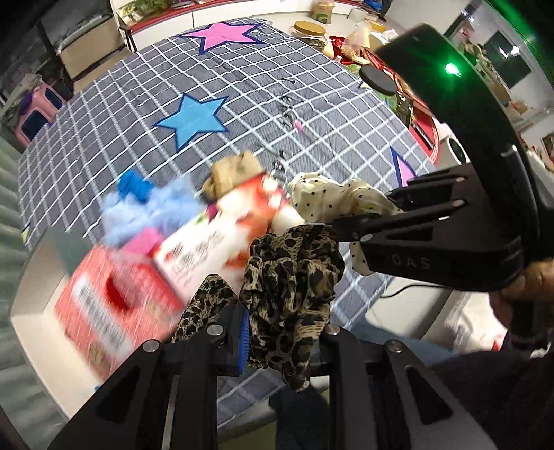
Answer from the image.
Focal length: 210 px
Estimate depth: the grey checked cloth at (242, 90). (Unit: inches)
about 12.5 inches
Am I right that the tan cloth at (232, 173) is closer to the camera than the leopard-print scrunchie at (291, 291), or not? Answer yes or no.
no
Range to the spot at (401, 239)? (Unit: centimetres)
about 8.7 centimetres
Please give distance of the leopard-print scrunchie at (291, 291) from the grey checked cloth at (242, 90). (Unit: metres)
about 0.375 metres
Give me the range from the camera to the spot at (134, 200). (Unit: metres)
about 0.209 metres
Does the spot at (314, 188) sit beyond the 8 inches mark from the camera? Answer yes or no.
no
